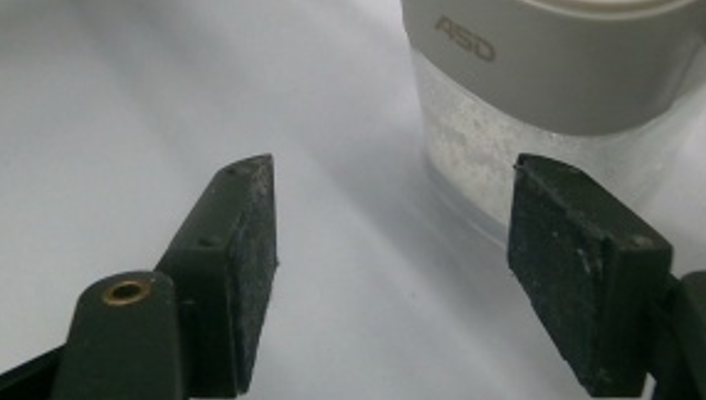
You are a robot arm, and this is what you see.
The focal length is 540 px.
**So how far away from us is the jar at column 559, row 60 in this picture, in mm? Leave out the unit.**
100

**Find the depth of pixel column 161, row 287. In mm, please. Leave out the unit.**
69

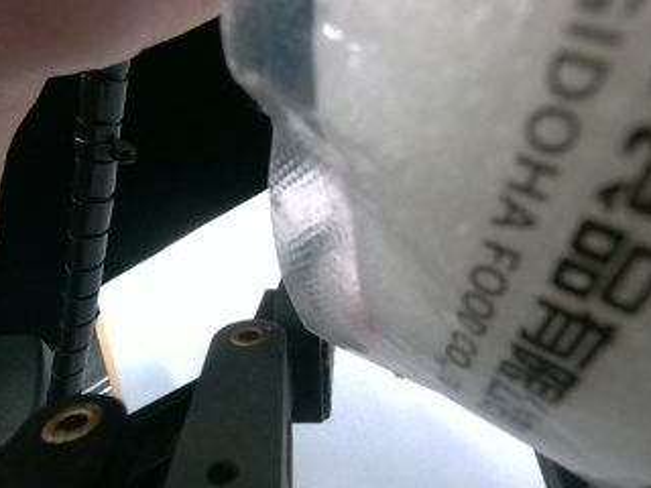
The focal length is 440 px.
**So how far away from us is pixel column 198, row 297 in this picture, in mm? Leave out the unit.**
347

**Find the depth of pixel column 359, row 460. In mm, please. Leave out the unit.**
225

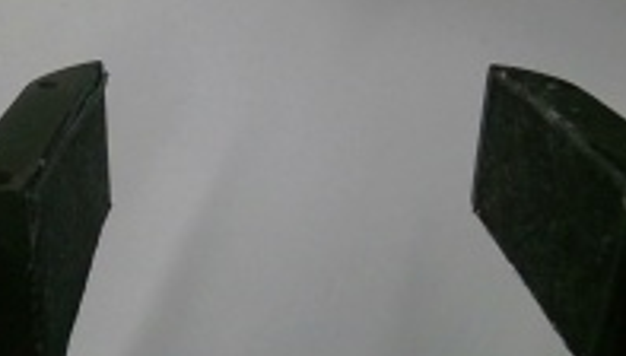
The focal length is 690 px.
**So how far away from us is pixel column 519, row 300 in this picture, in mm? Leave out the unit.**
217

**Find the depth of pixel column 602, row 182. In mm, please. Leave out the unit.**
80

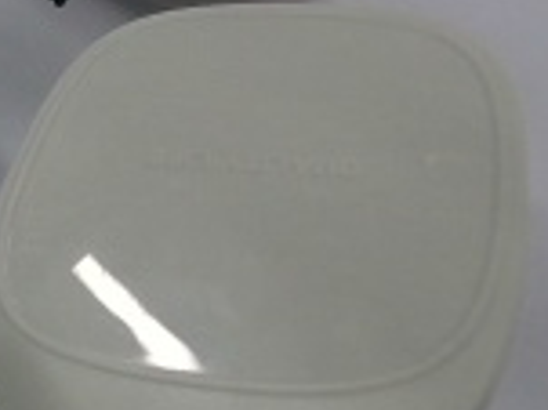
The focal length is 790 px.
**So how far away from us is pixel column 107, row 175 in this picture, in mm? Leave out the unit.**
127

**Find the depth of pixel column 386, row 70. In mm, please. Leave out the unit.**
138

